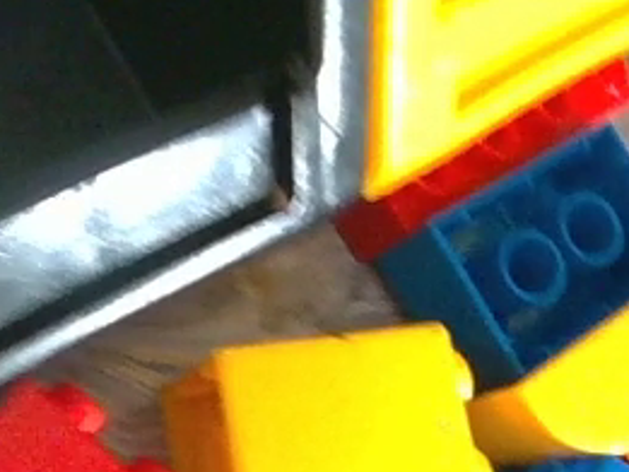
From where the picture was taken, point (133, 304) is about 0.131 metres away.
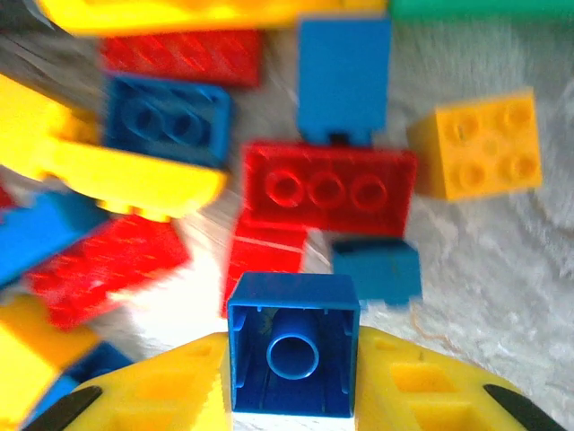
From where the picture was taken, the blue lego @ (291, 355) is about 0.088 metres away.
